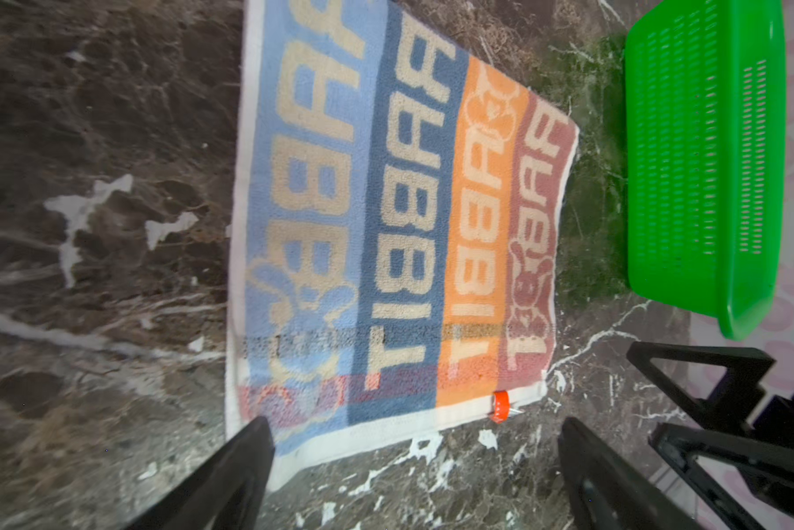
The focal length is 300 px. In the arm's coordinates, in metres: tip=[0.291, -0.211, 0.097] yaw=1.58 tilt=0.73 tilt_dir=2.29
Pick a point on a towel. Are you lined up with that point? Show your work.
Towel: pixel (404, 164)
Going straight down, the gripper lands at: (322, 362)
Offset right in the image ~ 0.051 m
Offset up in the image ~ 0.110 m
Image right, in the arm's axes = (cos(yaw), sin(yaw)) = (cos(1.58), sin(1.58)) = (-0.009, 1.000)
Image up, in the arm's axes = (-sin(yaw), cos(yaw)) = (-1.000, -0.009)
Move = offset right * image right + offset up * image up = 0.051 * (-0.009, 1.000) + 0.110 * (-1.000, -0.009) = (-0.110, 0.050) m
Goal = tip + move = (0.291, -0.211) + (-0.110, 0.050) = (0.181, -0.161) m
Length of the move = sqrt((-0.110)**2 + 0.050**2) = 0.121 m
Lined up (within 0.02 m)? 0.121 >= 0.02, so no
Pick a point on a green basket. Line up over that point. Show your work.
Green basket: pixel (704, 48)
Going straight down, the gripper lands at: (322, 362)
Offset right in the image ~ 0.332 m
Offset up in the image ~ 0.236 m
Image right, in the arm's axes = (cos(yaw), sin(yaw)) = (cos(1.58), sin(1.58)) = (-0.009, 1.000)
Image up, in the arm's axes = (-sin(yaw), cos(yaw)) = (-1.000, -0.009)
Move = offset right * image right + offset up * image up = 0.332 * (-0.009, 1.000) + 0.236 * (-1.000, -0.009) = (-0.239, 0.330) m
Goal = tip + move = (0.291, -0.211) + (-0.239, 0.330) = (0.052, 0.119) m
Length of the move = sqrt((-0.239)**2 + 0.330**2) = 0.407 m
Already lined up (within 0.02 m)? 0.407 >= 0.02, so no
